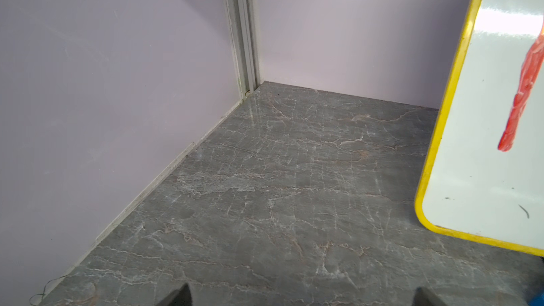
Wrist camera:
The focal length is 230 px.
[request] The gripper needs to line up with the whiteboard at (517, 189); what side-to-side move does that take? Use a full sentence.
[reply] The left-right offset of the whiteboard at (517, 189) with respect to the end effector is 18 centimetres to the right.
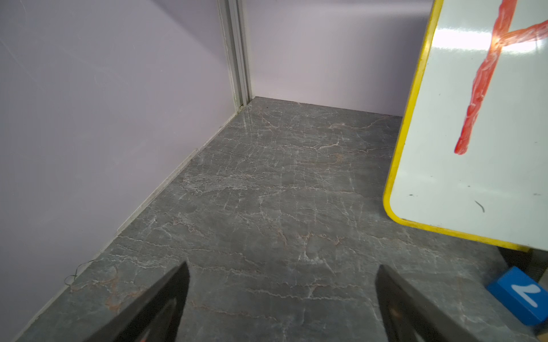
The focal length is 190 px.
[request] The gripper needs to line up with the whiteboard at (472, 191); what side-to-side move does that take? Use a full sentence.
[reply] The left-right offset of the whiteboard at (472, 191) with respect to the end effector is 18 centimetres to the right.
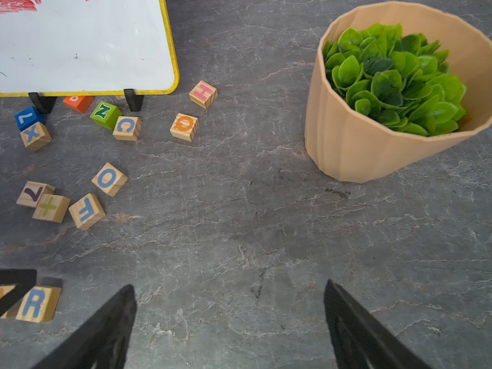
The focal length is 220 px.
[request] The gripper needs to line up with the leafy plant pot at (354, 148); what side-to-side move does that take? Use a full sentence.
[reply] The left-right offset of the leafy plant pot at (354, 148) with respect to the end effector is 11 centimetres to the right.
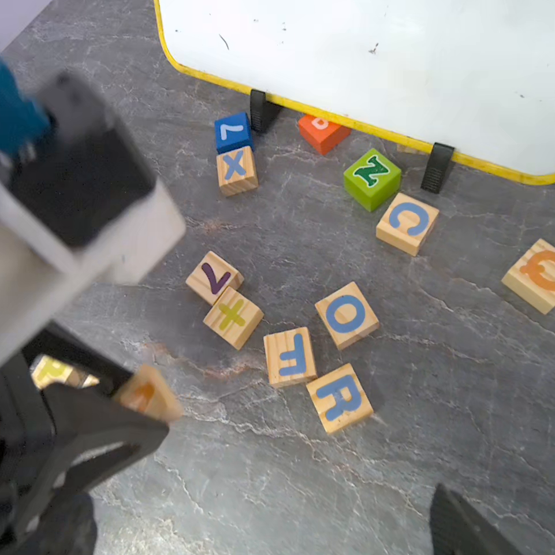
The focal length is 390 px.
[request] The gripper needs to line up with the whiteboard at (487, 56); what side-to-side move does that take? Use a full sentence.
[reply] The left-right offset of the whiteboard at (487, 56) with respect to the end effector is 12 centimetres to the right.
